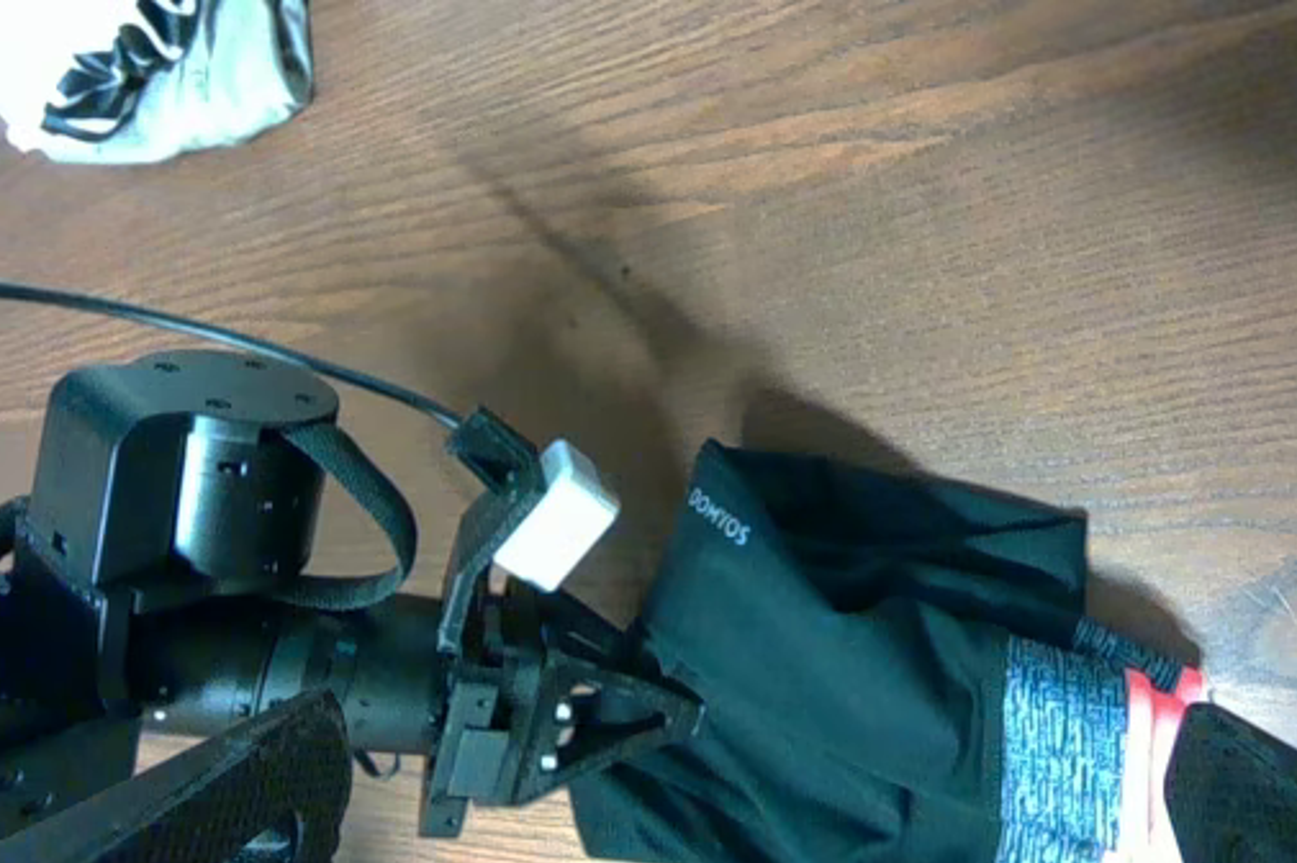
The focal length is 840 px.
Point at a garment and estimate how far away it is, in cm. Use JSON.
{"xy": [887, 792], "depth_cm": 30.6}
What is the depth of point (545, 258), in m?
0.429
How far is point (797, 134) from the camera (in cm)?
37.1
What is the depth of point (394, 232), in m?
0.476
